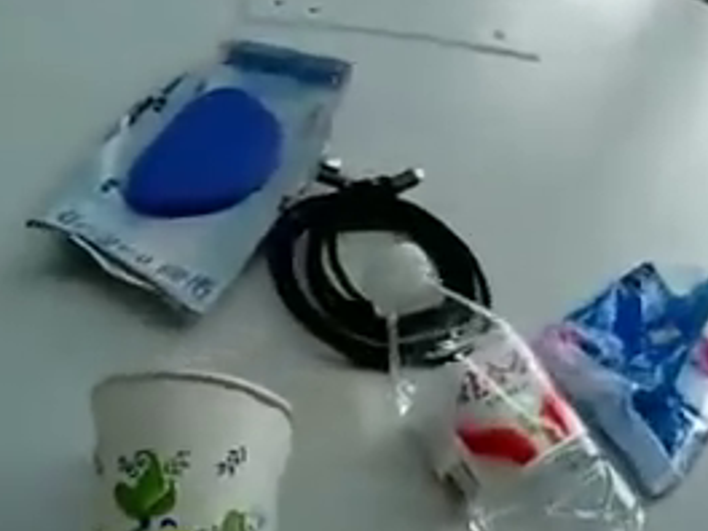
Operator: For this image, determine the depth of the point at (x=577, y=167). [mm] Return JSON.
Robot: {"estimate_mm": 417}
Operator: From where this photo was taken, how far away is the point at (x=30, y=138) in mm? Return JSON.
Robot: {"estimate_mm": 313}
Operator: Estimate depth: the point at (x=240, y=339). [mm] Return JSON.
Robot: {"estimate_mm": 258}
Operator: What distance is the point at (x=81, y=14) from the camera at in mm? Return JSON.
Robot: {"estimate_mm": 417}
